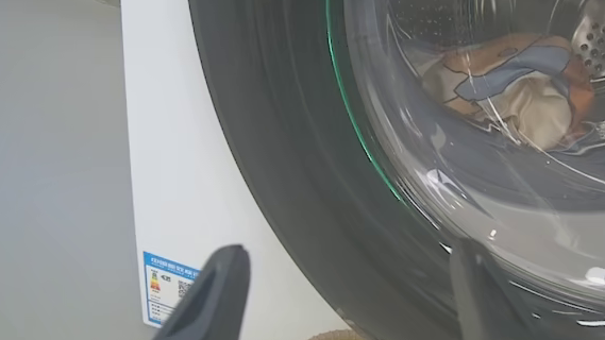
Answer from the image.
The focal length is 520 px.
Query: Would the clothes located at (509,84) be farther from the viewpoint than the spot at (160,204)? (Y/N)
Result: N
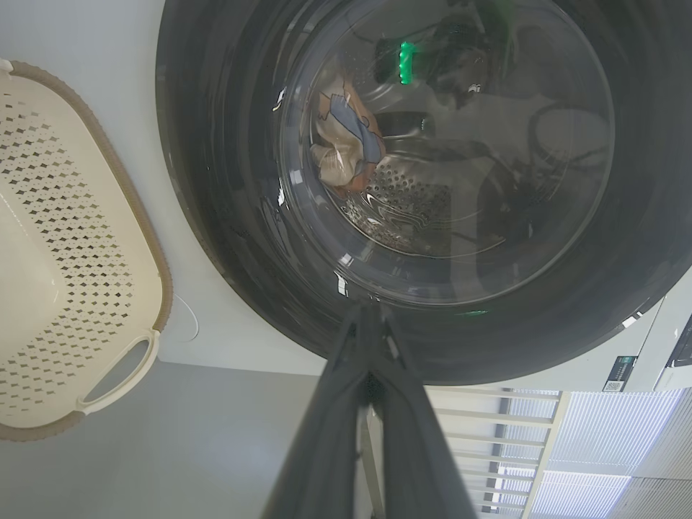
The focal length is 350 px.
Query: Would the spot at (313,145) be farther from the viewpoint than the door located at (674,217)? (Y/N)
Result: Y
